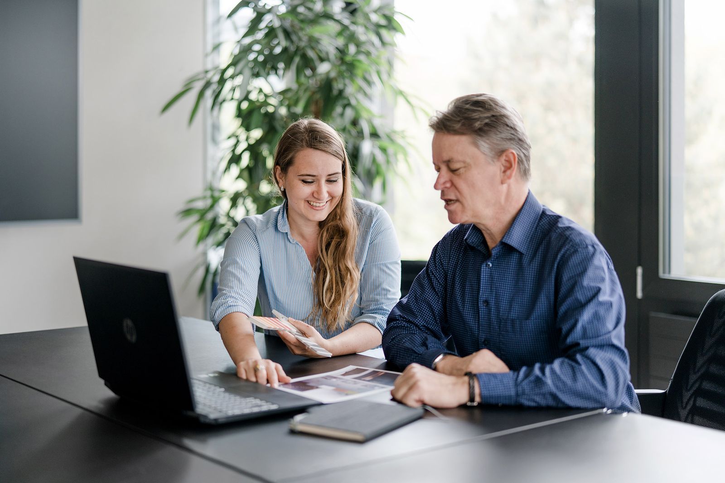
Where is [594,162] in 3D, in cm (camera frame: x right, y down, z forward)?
(94, -32, 299)

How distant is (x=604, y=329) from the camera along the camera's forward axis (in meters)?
1.47

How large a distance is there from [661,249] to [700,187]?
27 cm

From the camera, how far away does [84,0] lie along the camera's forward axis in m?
3.93

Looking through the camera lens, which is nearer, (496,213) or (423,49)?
(496,213)

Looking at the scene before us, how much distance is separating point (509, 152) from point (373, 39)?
2413 millimetres

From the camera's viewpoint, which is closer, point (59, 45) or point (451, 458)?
point (451, 458)

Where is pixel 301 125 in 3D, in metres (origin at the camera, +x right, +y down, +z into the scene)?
(-0.19, -0.36, 2.29)

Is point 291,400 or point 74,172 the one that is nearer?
point 291,400

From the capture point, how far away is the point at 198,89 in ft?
14.2

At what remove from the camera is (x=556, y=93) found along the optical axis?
3223mm

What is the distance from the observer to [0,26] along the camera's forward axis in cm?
354

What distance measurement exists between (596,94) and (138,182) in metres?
2.56

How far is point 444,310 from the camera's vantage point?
1886 millimetres

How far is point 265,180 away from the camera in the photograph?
369 cm

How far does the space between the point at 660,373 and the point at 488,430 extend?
178 cm

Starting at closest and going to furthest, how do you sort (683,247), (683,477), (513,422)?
(683,477)
(513,422)
(683,247)

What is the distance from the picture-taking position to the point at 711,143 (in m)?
2.67

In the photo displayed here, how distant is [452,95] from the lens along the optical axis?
379cm

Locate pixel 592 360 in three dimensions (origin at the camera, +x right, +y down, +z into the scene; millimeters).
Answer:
(445, 230, 1428)

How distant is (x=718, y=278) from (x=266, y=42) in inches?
86.4

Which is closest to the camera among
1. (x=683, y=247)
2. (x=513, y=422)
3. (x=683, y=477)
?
(x=683, y=477)

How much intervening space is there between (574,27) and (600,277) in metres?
1.89
